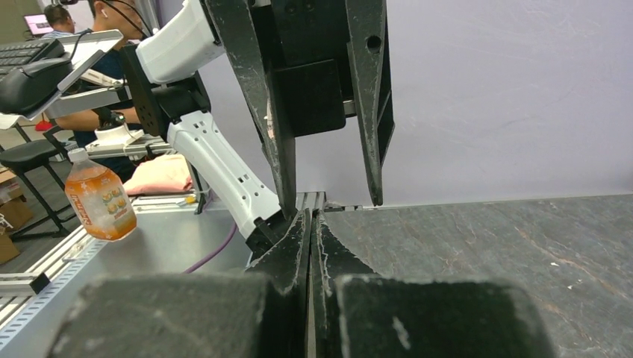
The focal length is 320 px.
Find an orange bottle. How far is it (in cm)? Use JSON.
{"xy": [95, 193], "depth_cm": 63.3}
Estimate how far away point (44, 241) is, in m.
2.068
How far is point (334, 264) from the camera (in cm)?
8.4
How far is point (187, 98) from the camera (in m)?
0.471
